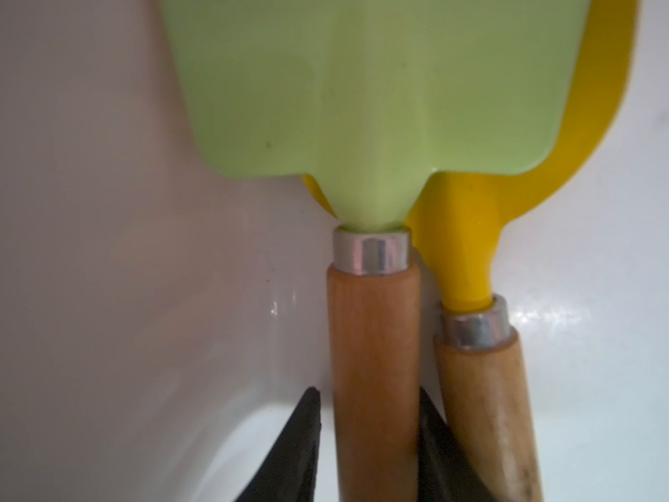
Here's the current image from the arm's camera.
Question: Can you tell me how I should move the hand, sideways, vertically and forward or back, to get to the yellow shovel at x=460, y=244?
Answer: 0.9 in right / 2.3 in up / 0.1 in back

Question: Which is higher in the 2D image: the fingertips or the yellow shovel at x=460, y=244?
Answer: the yellow shovel at x=460, y=244

